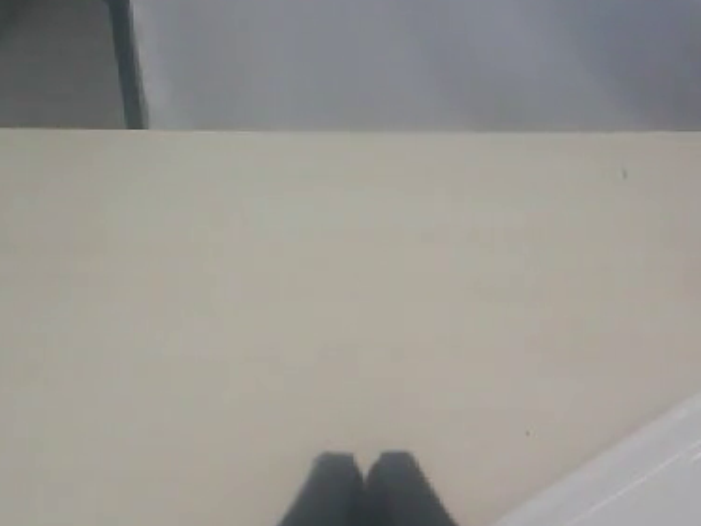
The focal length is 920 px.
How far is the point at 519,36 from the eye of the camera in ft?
2.889

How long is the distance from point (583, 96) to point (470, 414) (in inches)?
22.63

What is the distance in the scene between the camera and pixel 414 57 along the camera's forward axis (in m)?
0.890

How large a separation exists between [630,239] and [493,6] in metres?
0.396

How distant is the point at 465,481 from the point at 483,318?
11.7 cm

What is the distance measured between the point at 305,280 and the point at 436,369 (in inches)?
3.91

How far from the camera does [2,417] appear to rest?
16.04 inches

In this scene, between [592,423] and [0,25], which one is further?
[0,25]

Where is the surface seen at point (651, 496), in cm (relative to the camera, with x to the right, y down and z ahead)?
(12.0, 9.3, 36.5)

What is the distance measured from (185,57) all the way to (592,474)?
637 millimetres

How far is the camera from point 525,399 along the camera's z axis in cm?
41.9

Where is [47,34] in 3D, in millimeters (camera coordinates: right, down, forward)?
(-870, -656, 2724)

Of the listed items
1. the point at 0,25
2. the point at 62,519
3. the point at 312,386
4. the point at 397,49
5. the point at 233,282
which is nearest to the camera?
the point at 62,519

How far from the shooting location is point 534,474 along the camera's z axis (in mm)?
379

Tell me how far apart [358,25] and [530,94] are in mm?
182

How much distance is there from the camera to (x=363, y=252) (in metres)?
0.523

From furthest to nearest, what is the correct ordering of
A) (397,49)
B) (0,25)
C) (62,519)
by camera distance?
(0,25) > (397,49) > (62,519)

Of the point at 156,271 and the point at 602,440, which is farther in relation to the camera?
the point at 156,271

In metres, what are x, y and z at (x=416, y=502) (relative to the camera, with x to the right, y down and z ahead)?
(0.007, 0.026, 0.101)

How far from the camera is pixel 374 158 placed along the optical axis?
0.625m

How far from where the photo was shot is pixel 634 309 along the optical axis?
482 millimetres

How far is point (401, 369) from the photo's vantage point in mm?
436

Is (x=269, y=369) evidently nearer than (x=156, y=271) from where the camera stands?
Yes
